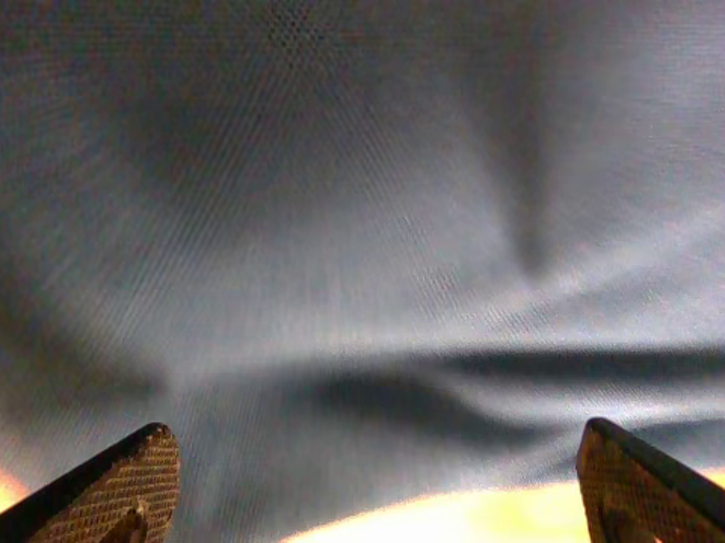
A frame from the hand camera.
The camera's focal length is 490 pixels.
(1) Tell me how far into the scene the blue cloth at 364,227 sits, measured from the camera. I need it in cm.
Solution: 13.1 centimeters
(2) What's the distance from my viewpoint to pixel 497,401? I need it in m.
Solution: 0.179 meters
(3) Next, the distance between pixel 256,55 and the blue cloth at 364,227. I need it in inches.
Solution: 1.9 inches
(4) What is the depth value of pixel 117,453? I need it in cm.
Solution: 7.8 centimeters
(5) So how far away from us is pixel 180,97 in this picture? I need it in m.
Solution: 0.105 meters
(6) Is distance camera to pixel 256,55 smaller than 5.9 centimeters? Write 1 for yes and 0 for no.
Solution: 0
